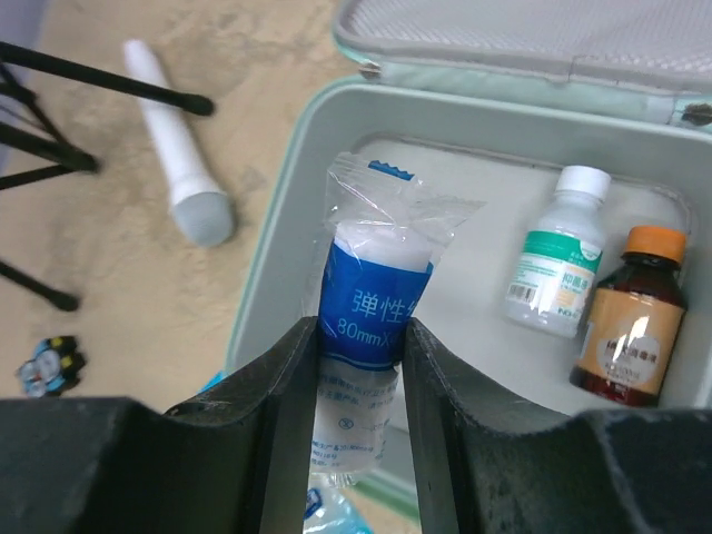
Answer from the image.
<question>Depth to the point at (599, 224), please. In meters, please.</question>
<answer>0.250 metres or so.</answer>
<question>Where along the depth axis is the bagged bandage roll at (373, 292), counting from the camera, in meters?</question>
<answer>I'd say 0.122 metres.</answer>
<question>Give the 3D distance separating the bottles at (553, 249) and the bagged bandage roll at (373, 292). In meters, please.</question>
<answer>approx 0.166 metres</answer>
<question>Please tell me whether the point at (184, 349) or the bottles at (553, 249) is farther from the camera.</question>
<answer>Farther: the point at (184, 349)</answer>
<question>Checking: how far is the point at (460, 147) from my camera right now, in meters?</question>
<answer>Around 0.315 metres.</answer>
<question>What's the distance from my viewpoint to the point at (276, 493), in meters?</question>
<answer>It's about 0.073 metres away.</answer>
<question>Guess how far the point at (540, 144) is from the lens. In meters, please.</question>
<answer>0.269 metres from the camera.</answer>
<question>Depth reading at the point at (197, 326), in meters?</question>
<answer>About 0.391 metres.</answer>
